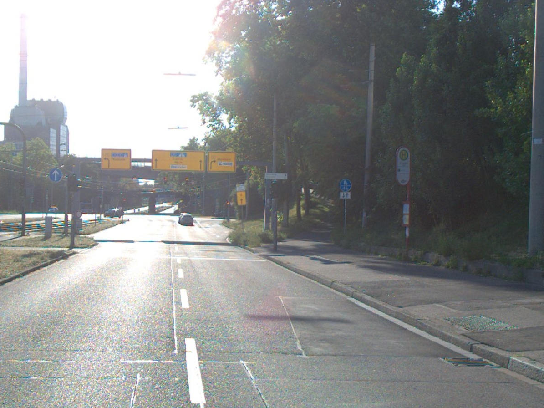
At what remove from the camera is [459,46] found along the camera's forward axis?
24.8 meters

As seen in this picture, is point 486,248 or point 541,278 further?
point 486,248

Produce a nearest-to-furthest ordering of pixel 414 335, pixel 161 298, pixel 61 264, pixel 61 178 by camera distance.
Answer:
pixel 414 335 → pixel 161 298 → pixel 61 264 → pixel 61 178

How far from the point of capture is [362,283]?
1628 cm

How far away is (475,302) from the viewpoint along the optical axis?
485 inches

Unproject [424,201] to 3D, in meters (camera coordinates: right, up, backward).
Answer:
(5.74, 0.09, -28.05)

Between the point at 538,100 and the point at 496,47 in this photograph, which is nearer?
the point at 538,100

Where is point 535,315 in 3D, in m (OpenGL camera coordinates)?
(3.77, -1.53, -10.75)

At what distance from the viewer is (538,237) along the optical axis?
17.3 metres

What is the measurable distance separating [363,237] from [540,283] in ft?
58.8

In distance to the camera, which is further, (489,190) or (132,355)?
(489,190)

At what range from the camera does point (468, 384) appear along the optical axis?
7.18 m

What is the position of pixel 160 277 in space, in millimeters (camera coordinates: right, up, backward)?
(-2688, -1688, -17551)

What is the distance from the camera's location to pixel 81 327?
31.2 feet

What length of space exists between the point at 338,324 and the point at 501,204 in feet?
51.4

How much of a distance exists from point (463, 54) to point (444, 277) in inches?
415

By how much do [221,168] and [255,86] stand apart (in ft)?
23.4

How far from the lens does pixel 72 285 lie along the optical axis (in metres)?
15.0

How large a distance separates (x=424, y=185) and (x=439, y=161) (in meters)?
1.30

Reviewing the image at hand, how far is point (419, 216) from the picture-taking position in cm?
2884

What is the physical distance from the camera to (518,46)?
69.6 ft

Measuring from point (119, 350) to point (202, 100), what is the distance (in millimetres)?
57009

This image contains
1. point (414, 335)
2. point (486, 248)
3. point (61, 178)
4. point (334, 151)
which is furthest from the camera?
point (334, 151)
